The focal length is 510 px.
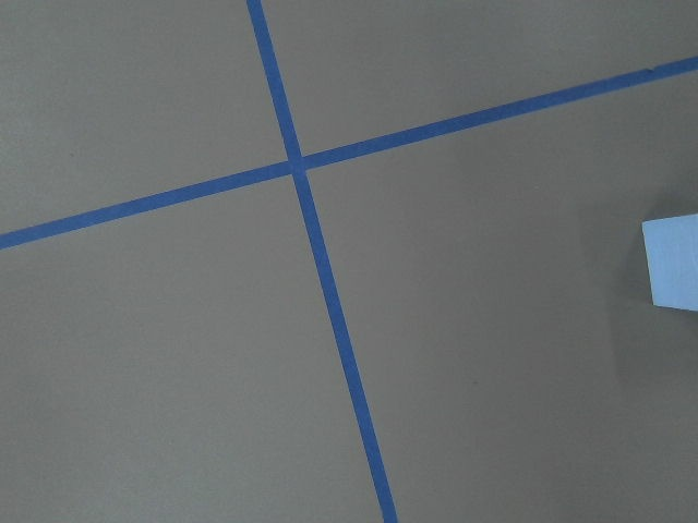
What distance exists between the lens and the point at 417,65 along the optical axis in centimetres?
36.6

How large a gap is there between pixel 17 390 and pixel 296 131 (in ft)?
0.893

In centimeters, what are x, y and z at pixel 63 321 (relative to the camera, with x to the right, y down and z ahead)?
(-20.3, 4.2, 36.1)

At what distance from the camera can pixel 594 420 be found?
0.371 m

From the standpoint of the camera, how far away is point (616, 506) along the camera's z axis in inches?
14.64

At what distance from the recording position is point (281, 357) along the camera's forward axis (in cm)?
36.5

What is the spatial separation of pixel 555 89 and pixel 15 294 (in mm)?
416

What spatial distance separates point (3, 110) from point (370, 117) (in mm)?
261

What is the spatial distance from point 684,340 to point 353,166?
0.904 ft

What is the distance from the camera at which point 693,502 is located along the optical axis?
0.373 metres

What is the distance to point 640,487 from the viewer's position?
37.2cm

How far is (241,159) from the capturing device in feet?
1.191

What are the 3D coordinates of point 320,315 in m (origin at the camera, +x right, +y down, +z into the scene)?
(-0.021, 0.037, 0.365)

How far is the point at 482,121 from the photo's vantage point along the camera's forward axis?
1.207ft

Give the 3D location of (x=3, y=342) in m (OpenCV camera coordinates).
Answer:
(-0.246, 0.056, 0.360)

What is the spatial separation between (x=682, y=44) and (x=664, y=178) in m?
0.100

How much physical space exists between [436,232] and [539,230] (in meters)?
0.075

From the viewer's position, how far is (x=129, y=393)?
0.362 meters
